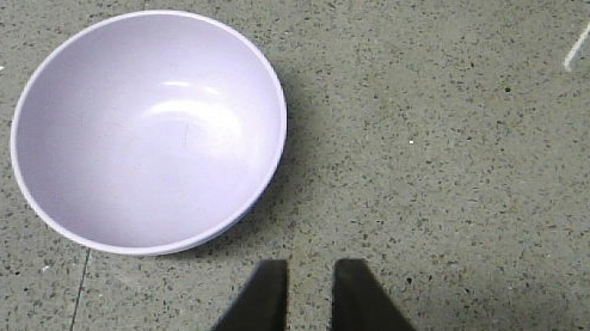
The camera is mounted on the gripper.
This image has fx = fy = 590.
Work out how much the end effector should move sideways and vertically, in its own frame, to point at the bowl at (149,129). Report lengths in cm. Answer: 9.0 cm to the left / 3.7 cm down
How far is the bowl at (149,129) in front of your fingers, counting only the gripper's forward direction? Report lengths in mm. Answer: 222 mm
